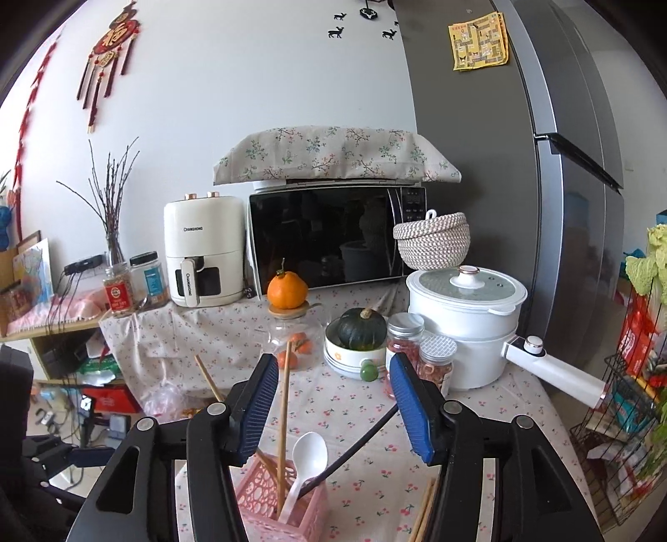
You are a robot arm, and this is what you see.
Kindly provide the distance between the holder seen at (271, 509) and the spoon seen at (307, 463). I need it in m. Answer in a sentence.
The vector from the holder seen at (271, 509) to the spoon seen at (307, 463) has a length of 0.096 metres.
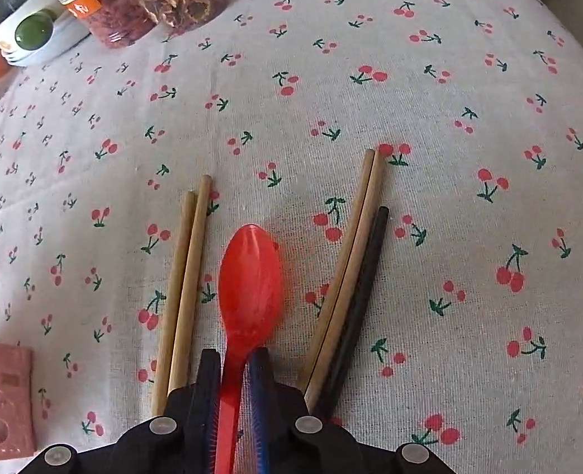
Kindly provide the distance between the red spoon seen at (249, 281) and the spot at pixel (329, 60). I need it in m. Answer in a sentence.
The vector from the red spoon seen at (249, 281) to the spot at pixel (329, 60) has a length of 0.120 metres.
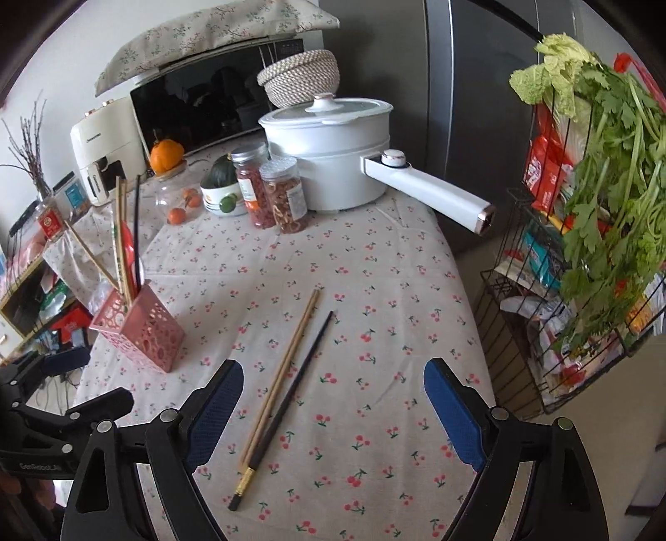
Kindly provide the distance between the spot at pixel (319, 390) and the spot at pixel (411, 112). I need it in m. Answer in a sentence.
The vector from the spot at pixel (319, 390) to the spot at pixel (411, 112) has a length of 0.614 metres.
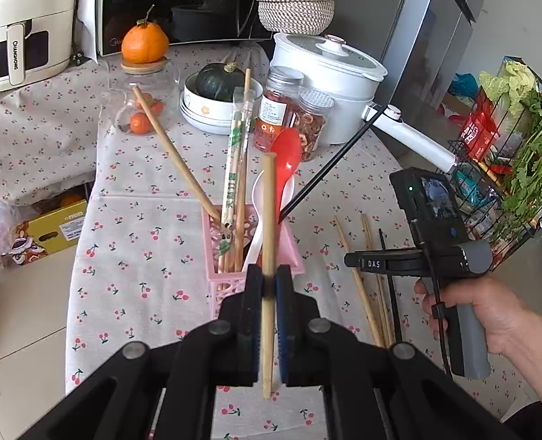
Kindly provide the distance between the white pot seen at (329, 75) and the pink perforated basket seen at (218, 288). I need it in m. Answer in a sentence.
The vector from the white pot seen at (329, 75) to the pink perforated basket seen at (218, 288) has a length of 0.375 metres.
